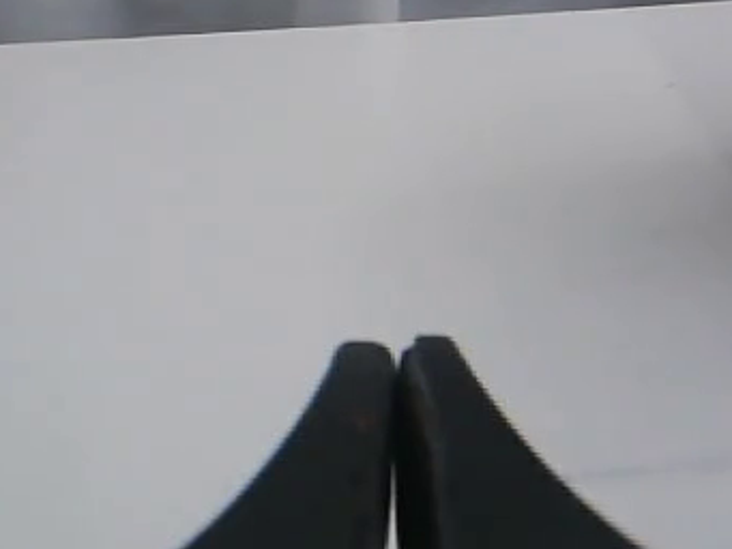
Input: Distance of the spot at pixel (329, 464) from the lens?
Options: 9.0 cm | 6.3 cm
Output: 9.0 cm
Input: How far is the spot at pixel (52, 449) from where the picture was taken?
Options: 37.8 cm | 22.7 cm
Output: 37.8 cm
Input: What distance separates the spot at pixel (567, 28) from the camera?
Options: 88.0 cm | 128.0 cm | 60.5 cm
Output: 60.5 cm
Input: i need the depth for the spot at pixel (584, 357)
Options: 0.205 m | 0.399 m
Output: 0.399 m
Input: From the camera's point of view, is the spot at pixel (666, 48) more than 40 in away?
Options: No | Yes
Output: No
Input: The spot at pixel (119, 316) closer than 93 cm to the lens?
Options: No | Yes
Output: Yes
